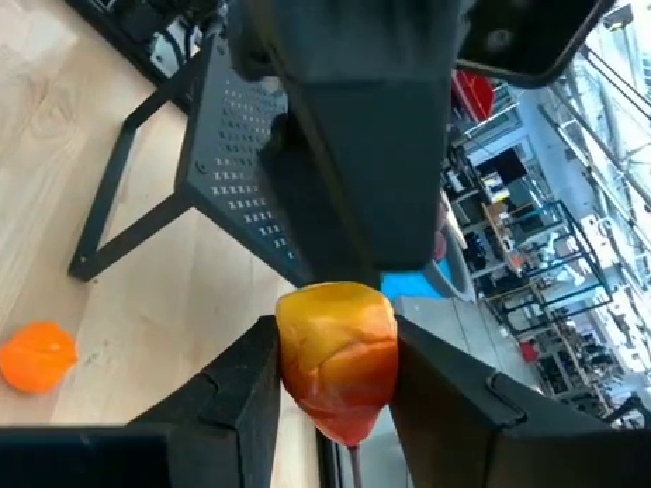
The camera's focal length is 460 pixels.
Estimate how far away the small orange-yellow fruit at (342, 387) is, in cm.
9.1
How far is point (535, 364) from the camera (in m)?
5.410
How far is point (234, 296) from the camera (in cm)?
50.1
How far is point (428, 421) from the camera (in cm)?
7.7
